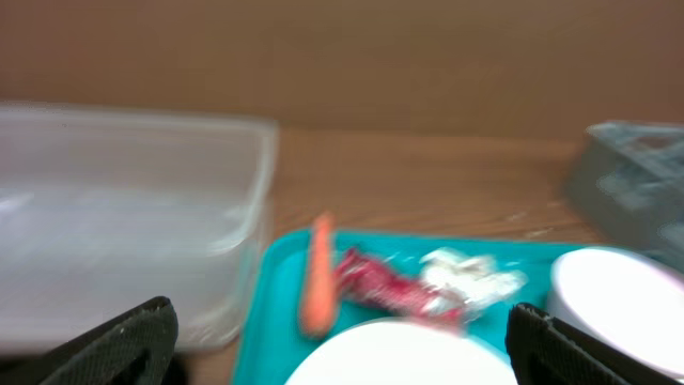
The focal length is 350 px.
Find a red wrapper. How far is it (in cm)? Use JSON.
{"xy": [376, 288], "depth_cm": 29.5}
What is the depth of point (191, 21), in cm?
51.5
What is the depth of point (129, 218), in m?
0.365
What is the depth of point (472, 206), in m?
0.457
